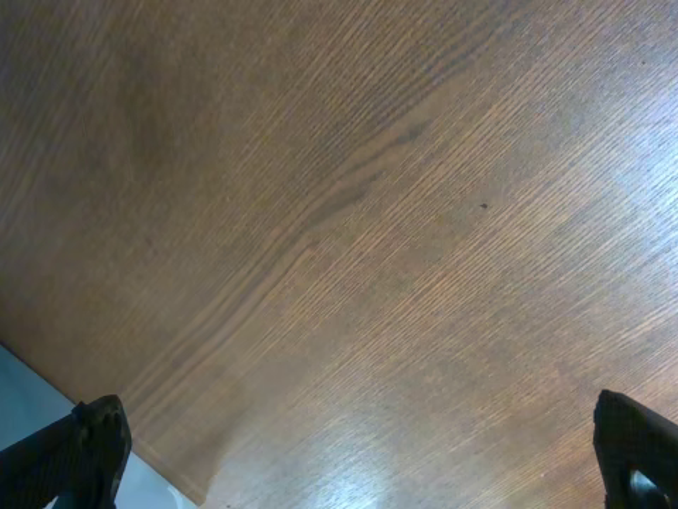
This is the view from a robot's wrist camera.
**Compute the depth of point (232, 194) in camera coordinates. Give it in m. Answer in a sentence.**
Relative to the camera, point (232, 194) sits at a depth of 0.299 m.

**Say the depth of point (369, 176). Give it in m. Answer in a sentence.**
Looking through the camera, point (369, 176) is about 0.278 m away.

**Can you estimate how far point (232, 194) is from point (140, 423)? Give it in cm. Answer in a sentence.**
A string stretched from point (140, 423) to point (232, 194) would measure 22.7 cm.

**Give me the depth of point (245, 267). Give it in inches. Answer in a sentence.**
The depth of point (245, 267) is 12.5 in.

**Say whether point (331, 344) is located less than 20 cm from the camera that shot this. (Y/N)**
N.

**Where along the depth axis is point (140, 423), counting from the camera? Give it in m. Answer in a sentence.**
The distance from the camera to point (140, 423) is 0.391 m.

